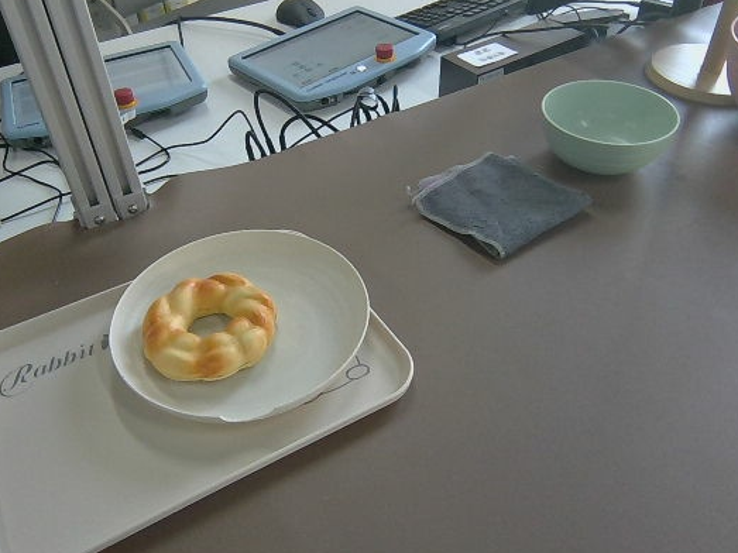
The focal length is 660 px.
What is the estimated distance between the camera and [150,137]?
95.7 centimetres

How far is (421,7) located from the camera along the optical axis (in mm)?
1272

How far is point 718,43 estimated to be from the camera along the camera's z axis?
0.800 metres

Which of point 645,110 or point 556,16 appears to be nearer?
point 645,110

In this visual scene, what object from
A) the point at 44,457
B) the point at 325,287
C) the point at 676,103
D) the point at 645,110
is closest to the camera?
the point at 44,457

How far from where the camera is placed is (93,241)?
614 millimetres

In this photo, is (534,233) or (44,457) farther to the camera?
(534,233)

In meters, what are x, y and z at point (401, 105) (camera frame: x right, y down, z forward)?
(0.049, -0.262, 1.006)

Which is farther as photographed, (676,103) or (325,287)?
(676,103)

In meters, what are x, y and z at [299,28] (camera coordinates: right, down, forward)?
(-0.121, -0.433, 1.150)

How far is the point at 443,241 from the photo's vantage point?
611 mm

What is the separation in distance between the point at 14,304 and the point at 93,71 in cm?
21.0

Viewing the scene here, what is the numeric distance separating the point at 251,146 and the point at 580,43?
0.551 meters

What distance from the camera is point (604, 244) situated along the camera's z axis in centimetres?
60.4

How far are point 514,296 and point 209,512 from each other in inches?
11.66

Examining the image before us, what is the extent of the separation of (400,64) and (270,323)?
66.7cm

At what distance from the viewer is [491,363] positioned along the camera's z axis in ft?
1.651

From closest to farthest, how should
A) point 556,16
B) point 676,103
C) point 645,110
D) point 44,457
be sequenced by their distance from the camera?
point 44,457 < point 645,110 < point 676,103 < point 556,16

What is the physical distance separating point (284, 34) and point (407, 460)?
2.933 feet

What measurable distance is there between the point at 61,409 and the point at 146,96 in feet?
2.055

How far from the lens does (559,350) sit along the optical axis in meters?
0.512

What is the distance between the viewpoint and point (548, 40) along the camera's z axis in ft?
3.391

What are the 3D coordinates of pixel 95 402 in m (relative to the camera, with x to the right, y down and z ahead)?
(-0.201, 0.093, 0.477)
